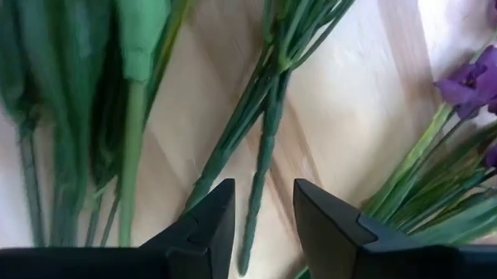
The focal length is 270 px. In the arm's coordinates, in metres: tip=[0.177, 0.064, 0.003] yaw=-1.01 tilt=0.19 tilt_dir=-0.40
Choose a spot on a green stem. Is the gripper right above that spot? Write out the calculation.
Green stem: pixel (137, 86)
Going straight down, the gripper lands at: (264, 178)
Error right in the picture ~ -0.048 m
Error up in the picture ~ 0.042 m
Picture right, in the arm's axes = (cos(yaw), sin(yaw)) = (cos(-1.01), sin(-1.01)) = (0.532, -0.847)
Picture up, in the arm's axes = (-sin(yaw), cos(yaw)) = (0.847, 0.532)
Move = error right * picture right + error up * picture up = -0.048 * (0.532, -0.847) + 0.042 * (0.847, 0.532) = (0.010, 0.063) m
Target = tip + move = (0.177, 0.064) + (0.010, 0.063) = (0.187, 0.127) m
Length of the move = sqrt(0.010**2 + 0.063**2) = 0.064 m
Lined up (within 0.02 m)? 0.064 >= 0.02, so no
